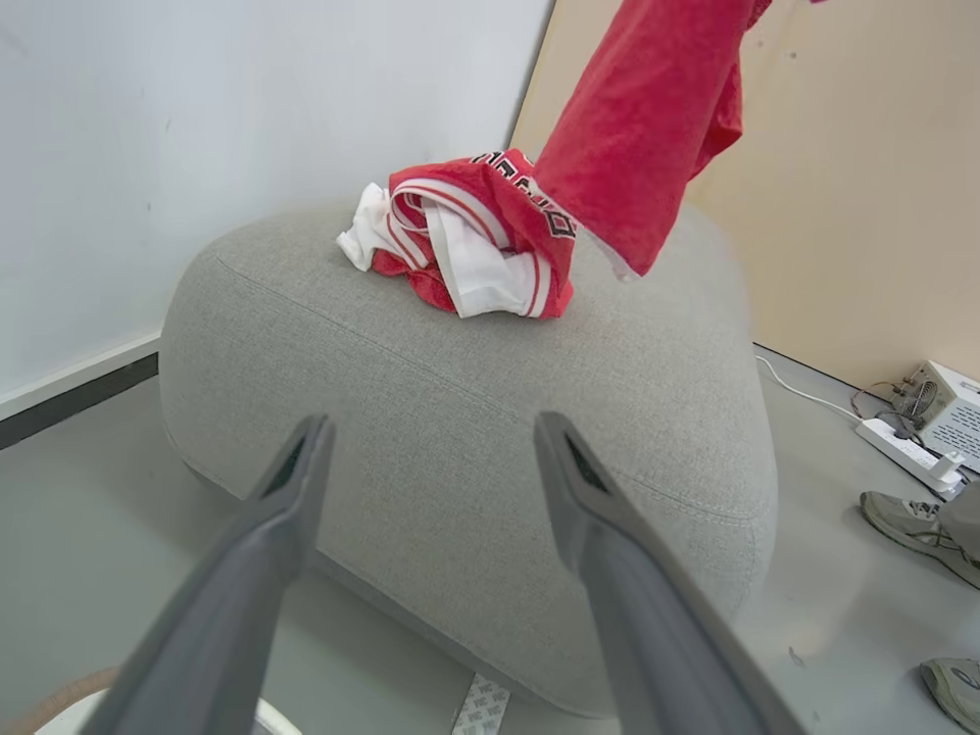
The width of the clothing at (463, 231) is 112 mm.
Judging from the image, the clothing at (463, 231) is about 190 mm long.
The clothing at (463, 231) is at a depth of 383 mm.
